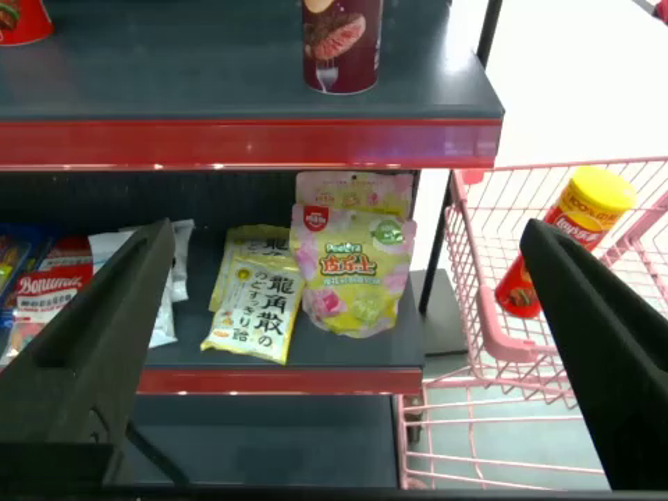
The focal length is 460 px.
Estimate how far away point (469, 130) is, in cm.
37.1
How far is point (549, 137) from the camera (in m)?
2.01
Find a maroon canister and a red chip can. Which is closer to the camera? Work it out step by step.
Maroon canister: at (341, 21), depth ≈ 34.4 cm
Red chip can: at (16, 21), depth ≈ 46.8 cm
Comparison: 34.4 < 46.8
Closer to the camera: maroon canister
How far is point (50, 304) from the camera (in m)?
0.71
